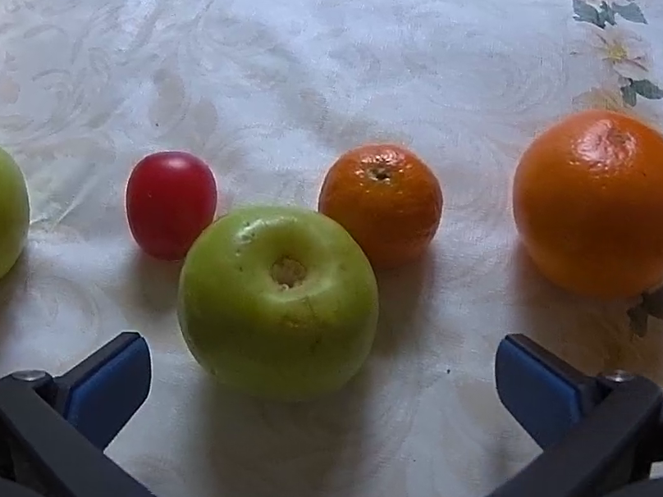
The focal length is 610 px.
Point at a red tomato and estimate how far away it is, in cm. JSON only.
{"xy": [171, 186], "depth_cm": 18.1}
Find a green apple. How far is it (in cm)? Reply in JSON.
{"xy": [276, 286], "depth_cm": 13.7}
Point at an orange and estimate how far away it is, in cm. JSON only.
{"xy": [600, 190], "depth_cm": 15.1}
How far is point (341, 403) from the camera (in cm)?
16.2
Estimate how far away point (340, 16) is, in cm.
25.6
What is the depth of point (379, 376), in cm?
16.5
